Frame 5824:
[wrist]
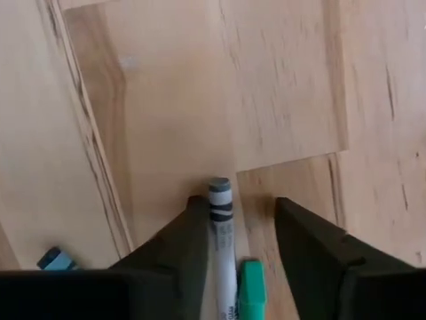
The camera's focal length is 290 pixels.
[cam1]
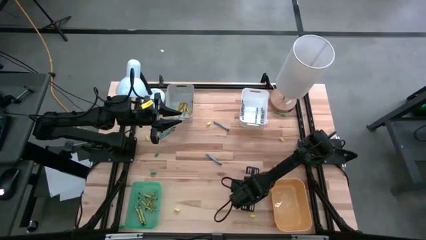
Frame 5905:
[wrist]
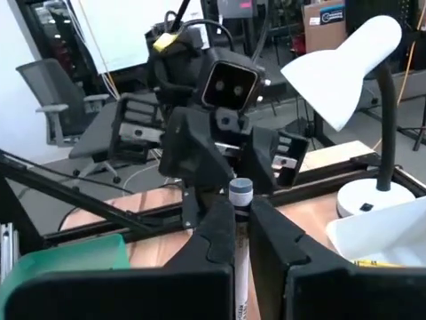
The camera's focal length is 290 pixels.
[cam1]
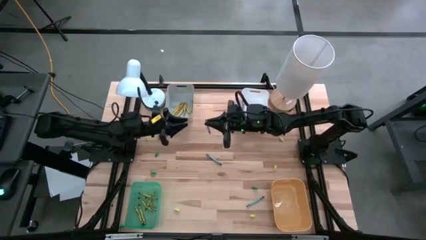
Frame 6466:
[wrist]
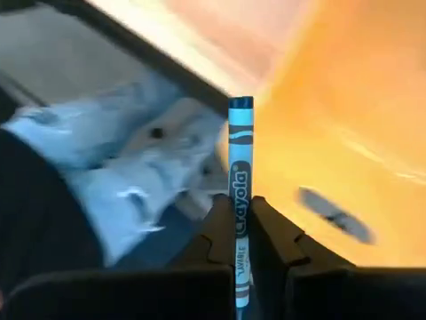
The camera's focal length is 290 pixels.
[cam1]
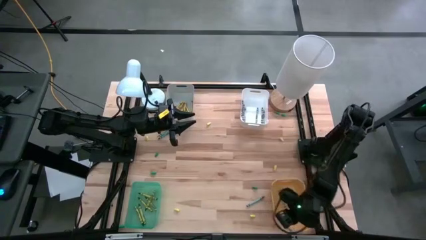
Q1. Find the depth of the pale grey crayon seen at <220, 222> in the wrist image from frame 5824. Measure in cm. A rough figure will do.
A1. roughly 10 cm

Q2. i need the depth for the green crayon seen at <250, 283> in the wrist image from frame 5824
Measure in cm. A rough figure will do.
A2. roughly 11 cm

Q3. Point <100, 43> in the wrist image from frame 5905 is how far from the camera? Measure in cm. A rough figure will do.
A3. roughly 280 cm

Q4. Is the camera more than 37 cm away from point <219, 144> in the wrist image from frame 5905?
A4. no

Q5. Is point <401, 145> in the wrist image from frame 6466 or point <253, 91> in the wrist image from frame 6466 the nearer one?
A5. point <401, 145> in the wrist image from frame 6466

